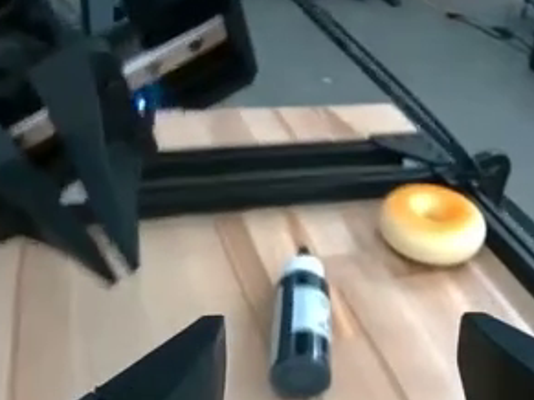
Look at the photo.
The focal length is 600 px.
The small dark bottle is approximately 3.3 cm in width.
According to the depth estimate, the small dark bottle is 34.6 cm from the camera.
